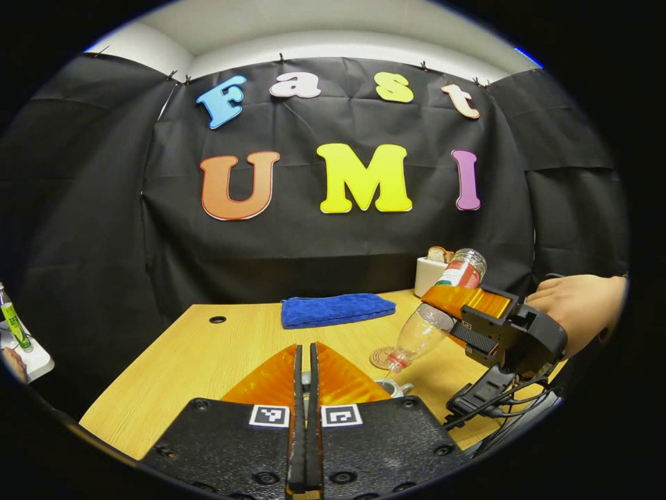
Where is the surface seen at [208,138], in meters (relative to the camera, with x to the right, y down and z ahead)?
(-0.496, -0.531, 0.701)

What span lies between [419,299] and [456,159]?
668 millimetres

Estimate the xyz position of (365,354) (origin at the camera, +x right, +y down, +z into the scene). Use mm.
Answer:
(77, 254, 428)

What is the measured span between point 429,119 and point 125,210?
4.332ft

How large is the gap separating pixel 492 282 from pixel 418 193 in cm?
53.8

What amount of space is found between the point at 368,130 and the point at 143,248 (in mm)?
1011

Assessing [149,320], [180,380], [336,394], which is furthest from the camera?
[149,320]

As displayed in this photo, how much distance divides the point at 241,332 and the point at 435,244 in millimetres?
754

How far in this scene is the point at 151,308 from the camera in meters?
0.607

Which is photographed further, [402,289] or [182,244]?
[402,289]

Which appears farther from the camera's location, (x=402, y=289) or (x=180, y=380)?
(x=402, y=289)

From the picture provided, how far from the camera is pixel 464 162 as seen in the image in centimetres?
75.9

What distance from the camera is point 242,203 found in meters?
0.715

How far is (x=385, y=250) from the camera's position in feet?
2.557

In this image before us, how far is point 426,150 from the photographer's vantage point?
0.782m

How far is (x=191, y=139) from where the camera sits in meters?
0.676

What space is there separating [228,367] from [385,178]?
0.809 meters

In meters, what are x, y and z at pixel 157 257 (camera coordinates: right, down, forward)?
(-0.661, 0.031, 0.650)

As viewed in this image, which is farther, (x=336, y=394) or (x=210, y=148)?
(x=210, y=148)

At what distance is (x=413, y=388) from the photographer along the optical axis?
0.300 m

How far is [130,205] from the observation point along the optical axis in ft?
1.784

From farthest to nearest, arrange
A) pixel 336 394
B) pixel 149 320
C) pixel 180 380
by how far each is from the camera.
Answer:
pixel 149 320
pixel 180 380
pixel 336 394

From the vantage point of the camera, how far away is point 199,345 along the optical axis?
407 millimetres
